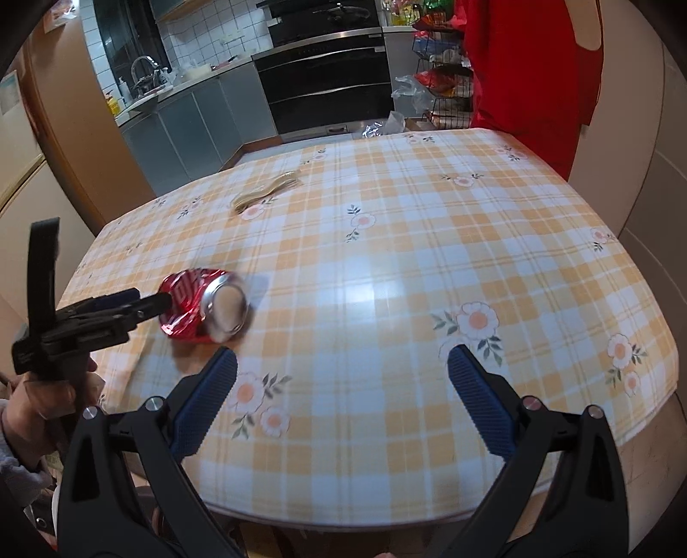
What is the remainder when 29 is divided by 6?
The remainder is 5.
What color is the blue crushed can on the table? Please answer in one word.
Red.
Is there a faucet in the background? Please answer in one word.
Yes.
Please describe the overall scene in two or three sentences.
The photo shows a table in a kitchen, covered with a checked cloth that has a floral design. A crushed can lies on the left side of the table, near a black gripper tool held by a hand. Cabinets, a sink and a tiled wall are visible in the background.
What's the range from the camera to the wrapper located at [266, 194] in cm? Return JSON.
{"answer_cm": 40.0}
